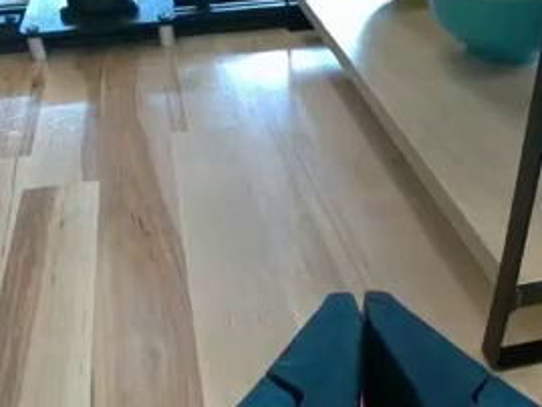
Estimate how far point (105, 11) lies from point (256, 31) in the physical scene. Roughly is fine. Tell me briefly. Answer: Point (105, 11) lies at a distance from point (256, 31) of about 13 cm.
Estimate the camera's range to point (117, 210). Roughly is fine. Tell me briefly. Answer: Relative to the camera, point (117, 210) sits at a depth of 37 cm.
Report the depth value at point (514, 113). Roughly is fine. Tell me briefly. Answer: The distance between the lens and point (514, 113) is 34 cm.
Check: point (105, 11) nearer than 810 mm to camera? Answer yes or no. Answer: yes
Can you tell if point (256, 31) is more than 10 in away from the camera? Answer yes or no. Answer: yes
